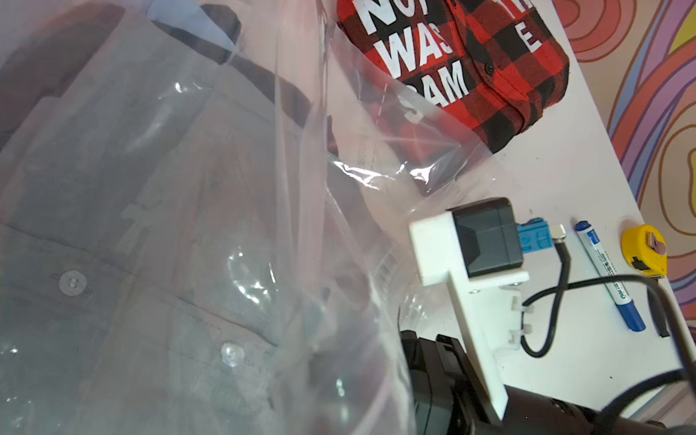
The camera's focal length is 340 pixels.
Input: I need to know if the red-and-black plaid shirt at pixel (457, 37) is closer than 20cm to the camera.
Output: no
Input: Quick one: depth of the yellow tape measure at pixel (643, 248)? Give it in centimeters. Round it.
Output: 50cm
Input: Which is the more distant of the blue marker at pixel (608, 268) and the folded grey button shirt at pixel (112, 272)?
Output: the blue marker
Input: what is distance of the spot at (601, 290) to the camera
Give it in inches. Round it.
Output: 19in
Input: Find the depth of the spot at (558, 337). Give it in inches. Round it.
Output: 16in
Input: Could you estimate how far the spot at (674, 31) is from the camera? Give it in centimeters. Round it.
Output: 55cm
